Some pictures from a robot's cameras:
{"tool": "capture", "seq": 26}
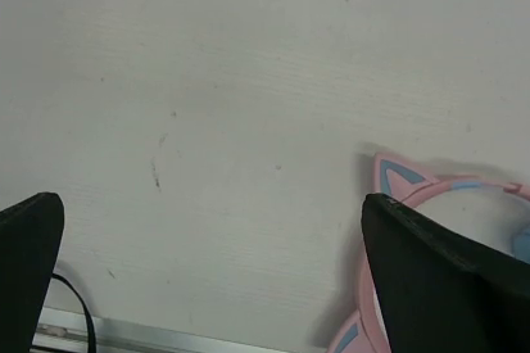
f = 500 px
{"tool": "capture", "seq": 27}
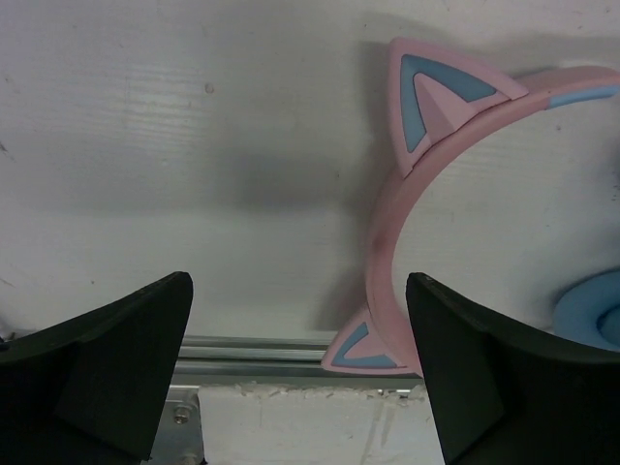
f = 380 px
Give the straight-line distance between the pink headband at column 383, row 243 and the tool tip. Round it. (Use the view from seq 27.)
The distance from the fingertips to the pink headband at column 383, row 243 is 2 inches.
